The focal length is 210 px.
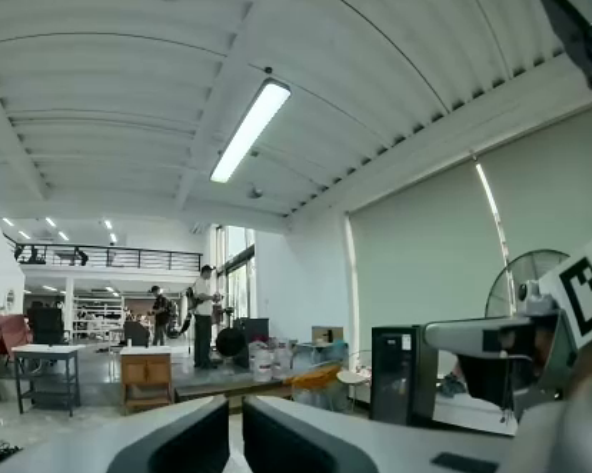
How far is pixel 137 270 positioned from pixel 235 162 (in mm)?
4023

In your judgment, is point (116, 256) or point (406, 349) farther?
point (116, 256)

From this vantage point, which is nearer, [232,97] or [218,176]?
[232,97]

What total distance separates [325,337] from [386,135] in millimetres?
2626

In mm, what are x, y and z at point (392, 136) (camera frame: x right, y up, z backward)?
(1095, 1123, -2435)

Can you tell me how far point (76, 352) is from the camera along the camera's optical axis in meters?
1.46

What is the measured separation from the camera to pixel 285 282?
4059 millimetres

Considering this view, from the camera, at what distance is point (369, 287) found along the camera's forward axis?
9.630ft

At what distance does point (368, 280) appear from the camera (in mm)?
2977

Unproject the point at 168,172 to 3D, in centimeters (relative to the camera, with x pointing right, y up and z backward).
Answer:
(-155.7, 89.5, -245.4)

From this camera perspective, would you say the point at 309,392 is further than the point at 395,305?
No

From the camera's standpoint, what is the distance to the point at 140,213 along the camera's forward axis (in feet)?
8.67

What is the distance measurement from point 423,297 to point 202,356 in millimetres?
3476

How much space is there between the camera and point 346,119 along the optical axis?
85.54 inches

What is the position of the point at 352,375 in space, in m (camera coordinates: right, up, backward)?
(0.746, -1.565, -2.258)

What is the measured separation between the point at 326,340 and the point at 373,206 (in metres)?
1.97

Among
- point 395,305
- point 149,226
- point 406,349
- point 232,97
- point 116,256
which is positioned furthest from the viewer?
point 149,226

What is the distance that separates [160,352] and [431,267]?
3.29 m

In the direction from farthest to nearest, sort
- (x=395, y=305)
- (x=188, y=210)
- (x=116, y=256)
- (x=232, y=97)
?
(x=116, y=256) > (x=188, y=210) > (x=395, y=305) > (x=232, y=97)

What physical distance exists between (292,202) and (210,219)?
4.476ft

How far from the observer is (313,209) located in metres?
3.64

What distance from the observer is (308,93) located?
6.052 ft

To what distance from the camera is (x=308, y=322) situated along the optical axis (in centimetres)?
338.2
